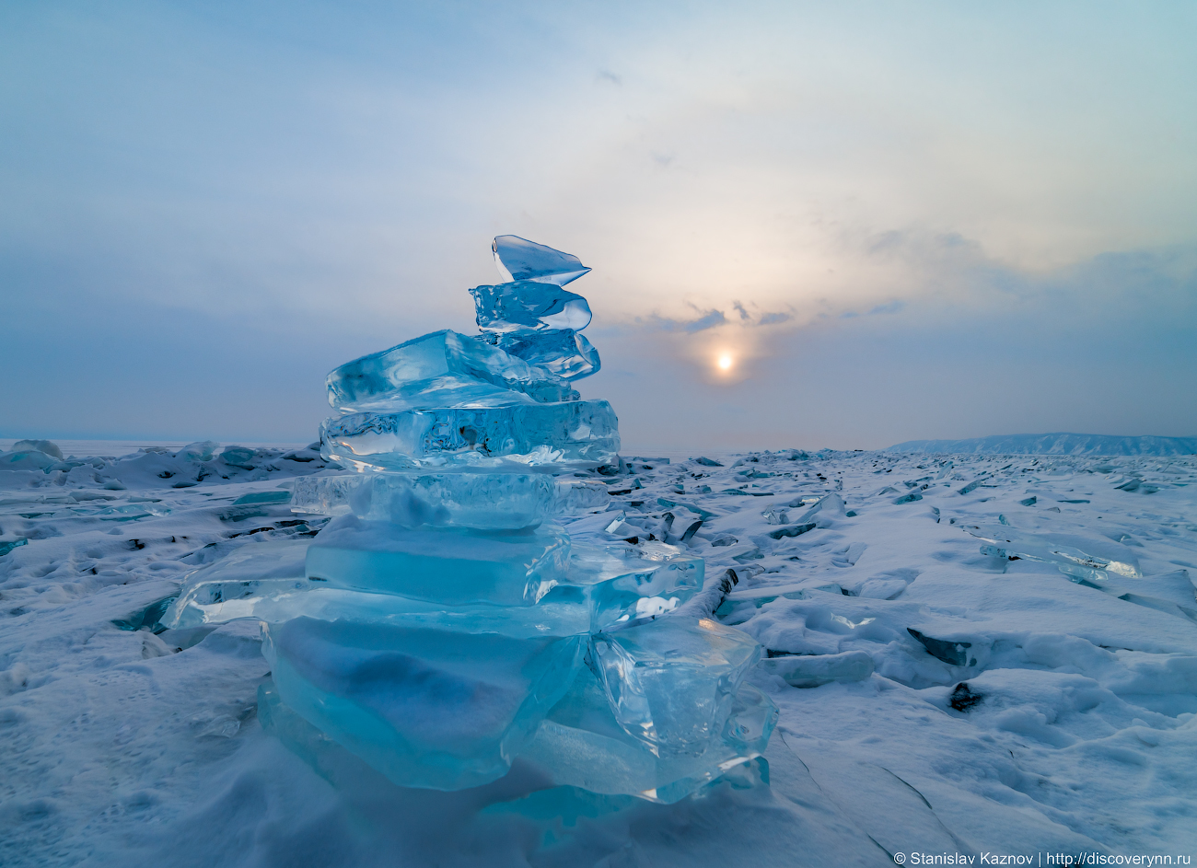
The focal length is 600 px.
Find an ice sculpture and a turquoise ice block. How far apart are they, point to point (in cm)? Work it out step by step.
Ice sculpture: at (489, 576), depth ≈ 103.4 cm
Turquoise ice block: at (422, 693), depth ≈ 94.5 cm
Offset across the image ≈ 18.8 cm
Depth offset = 103.4 - 94.5 = 8.9 cm
Distance = √(offset across the image² + depth offset²) = √(18.8² + 8.9²) = 20.8 cm
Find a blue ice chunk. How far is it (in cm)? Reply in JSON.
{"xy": [450, 589], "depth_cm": 104.8}
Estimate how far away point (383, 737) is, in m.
0.911
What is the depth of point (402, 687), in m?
0.955
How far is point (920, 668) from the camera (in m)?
1.526
